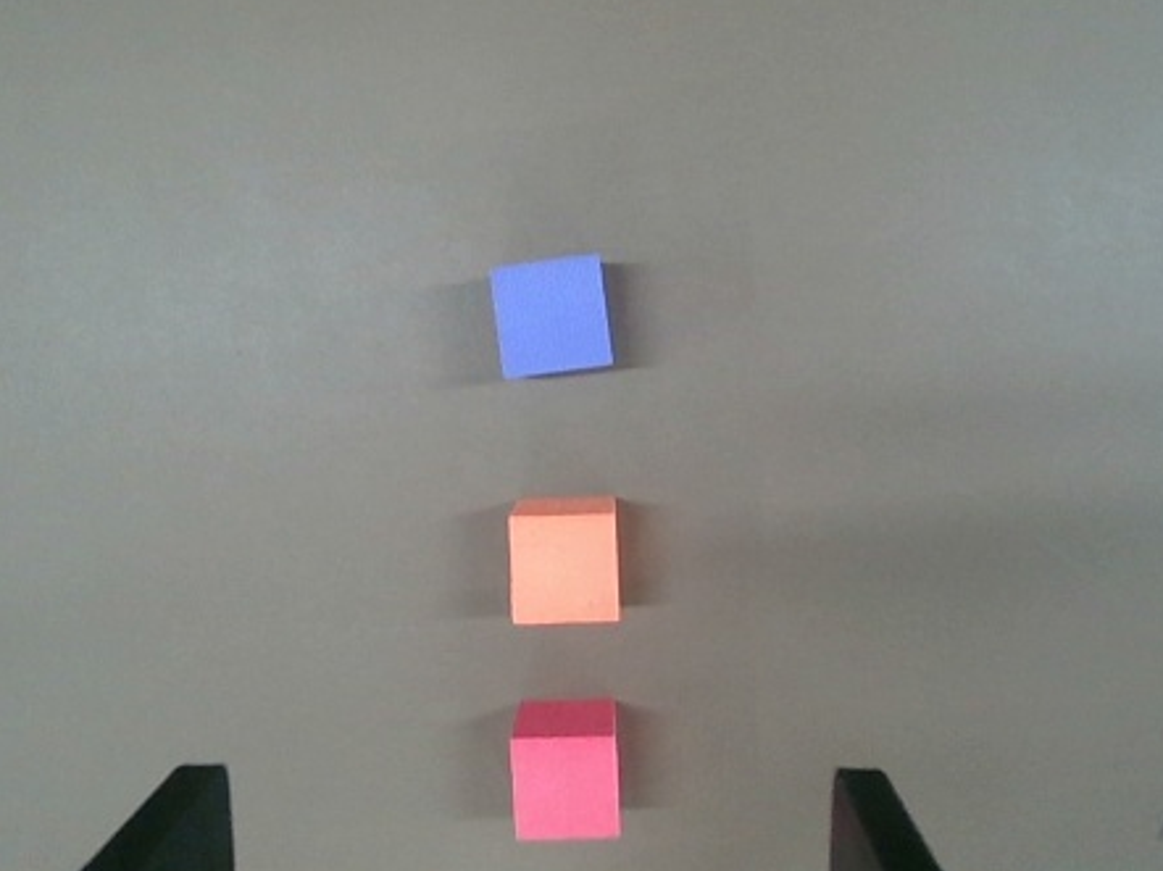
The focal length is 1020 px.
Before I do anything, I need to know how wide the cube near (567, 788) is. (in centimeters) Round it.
Maybe 6 cm.
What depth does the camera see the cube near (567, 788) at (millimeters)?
589 mm from the camera.
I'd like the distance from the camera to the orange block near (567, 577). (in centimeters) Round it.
The depth is 57 cm.
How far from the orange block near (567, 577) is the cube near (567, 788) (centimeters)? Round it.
I get 13 cm.
